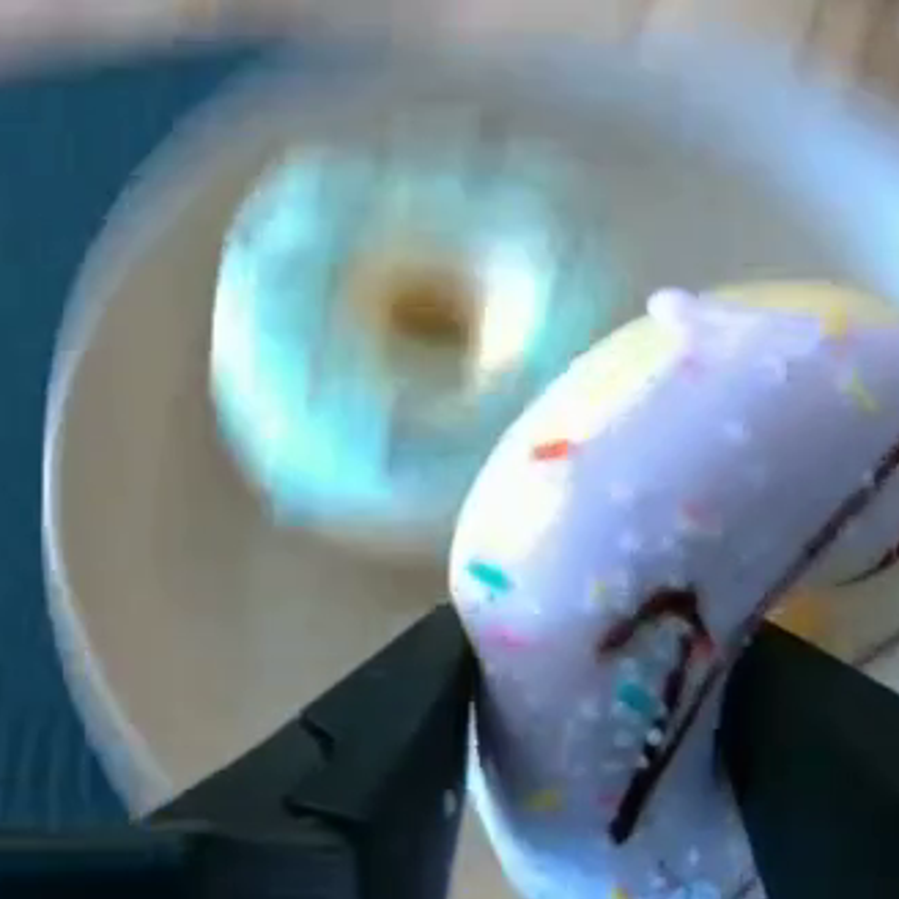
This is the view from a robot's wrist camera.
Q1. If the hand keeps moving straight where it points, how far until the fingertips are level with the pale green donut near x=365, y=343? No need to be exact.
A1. Approximately 6 centimetres.

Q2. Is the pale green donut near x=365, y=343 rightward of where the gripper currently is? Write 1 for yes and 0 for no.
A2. 0

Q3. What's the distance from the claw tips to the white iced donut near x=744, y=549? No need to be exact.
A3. Approximately 3 centimetres.

